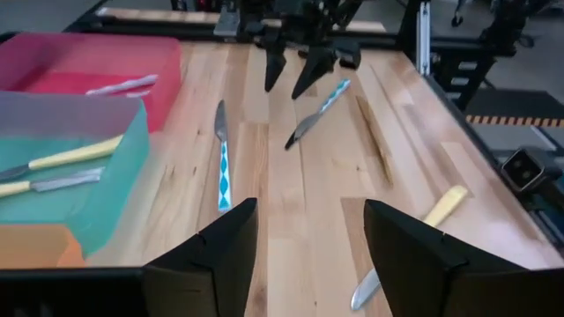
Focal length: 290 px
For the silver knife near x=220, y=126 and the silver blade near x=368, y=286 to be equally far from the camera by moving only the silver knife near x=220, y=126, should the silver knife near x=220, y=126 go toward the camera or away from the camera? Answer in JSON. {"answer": "toward the camera"}
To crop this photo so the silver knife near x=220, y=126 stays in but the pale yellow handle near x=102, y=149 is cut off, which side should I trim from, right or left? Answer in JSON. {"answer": "left"}
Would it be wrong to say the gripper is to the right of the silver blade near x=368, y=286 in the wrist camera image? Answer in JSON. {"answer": "yes"}
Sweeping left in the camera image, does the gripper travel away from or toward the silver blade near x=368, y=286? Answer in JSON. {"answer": "away from"}
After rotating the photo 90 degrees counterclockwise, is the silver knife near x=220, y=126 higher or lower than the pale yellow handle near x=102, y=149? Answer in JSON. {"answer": "higher"}
